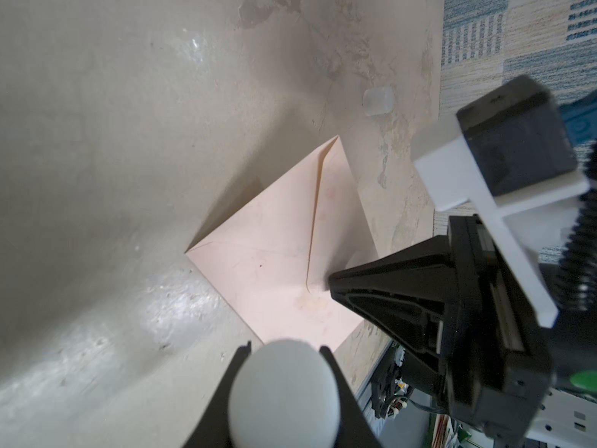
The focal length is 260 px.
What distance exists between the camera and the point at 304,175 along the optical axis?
0.164 m

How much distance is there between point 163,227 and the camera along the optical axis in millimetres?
125

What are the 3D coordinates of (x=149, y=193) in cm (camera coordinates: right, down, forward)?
(-7.2, -1.4, 11.8)

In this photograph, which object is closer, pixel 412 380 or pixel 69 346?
pixel 69 346

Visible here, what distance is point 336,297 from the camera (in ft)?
0.634

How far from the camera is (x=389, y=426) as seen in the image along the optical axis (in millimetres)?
469

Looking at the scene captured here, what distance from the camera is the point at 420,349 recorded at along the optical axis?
0.166 metres

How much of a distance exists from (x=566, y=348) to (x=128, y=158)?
21.0 centimetres

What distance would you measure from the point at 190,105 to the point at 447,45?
67.0 cm

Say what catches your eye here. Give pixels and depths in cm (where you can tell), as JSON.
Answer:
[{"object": "small white cylindrical tube", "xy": [285, 394]}, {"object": "small translucent cap", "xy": [377, 101], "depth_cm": 27.6}]

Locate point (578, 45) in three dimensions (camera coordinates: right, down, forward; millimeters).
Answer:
(486, -290, 467)

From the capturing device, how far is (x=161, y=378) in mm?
134

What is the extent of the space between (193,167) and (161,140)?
0.065 feet

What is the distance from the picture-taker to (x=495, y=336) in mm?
128

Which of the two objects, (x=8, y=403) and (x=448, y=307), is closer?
(x=8, y=403)

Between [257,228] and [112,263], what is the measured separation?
0.077m

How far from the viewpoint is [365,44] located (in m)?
0.270
